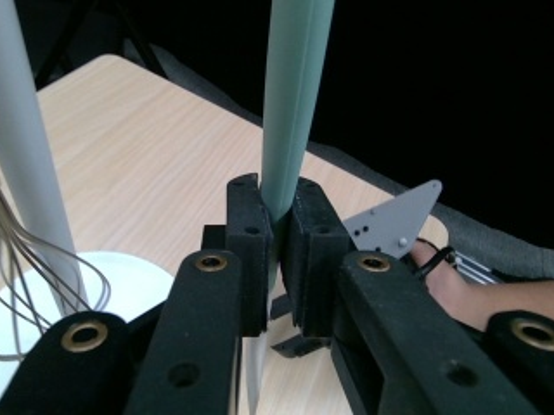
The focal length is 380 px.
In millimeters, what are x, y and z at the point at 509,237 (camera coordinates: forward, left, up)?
(1553, -912, -119)

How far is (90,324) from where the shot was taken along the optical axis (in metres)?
0.060

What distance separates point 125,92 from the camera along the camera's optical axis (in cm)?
54.3

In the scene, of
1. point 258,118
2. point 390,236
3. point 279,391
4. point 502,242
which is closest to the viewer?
point 390,236

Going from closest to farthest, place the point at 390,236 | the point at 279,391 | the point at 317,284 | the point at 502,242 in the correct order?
the point at 317,284 < the point at 390,236 < the point at 279,391 < the point at 502,242

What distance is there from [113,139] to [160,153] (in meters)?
0.065

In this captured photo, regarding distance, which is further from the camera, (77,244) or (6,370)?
(77,244)

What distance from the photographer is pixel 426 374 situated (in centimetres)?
5.1

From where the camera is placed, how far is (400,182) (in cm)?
142.0

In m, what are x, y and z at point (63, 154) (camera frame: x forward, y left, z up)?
(0.442, 0.265, 0.066)

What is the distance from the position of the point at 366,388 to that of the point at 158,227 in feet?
1.253

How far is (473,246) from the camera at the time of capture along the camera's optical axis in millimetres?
1467

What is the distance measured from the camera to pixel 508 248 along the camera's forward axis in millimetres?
1515

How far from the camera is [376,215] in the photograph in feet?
0.941

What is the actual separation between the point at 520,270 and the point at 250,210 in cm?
165.5

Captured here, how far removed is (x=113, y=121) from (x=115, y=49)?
26.24 inches

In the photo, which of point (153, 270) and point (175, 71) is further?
point (175, 71)

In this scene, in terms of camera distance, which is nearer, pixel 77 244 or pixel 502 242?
pixel 77 244

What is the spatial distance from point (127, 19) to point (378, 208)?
118.4 cm

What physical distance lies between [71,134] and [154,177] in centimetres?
12.7

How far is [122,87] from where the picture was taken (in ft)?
1.796

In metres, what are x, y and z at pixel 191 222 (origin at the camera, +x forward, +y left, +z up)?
(0.439, 0.102, -0.017)

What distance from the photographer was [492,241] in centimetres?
151.3
